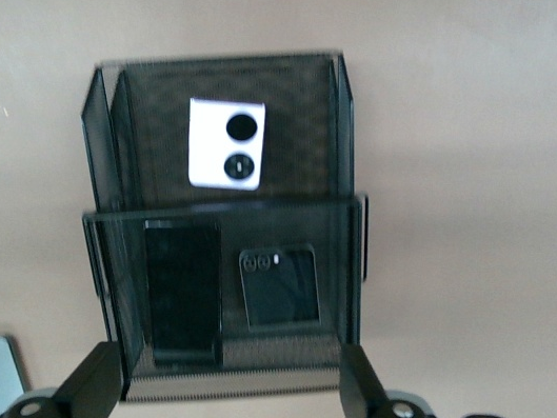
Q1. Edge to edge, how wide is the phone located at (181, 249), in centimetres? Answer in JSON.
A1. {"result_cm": 6.9}

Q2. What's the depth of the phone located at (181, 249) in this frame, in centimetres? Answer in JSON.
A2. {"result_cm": 38.7}

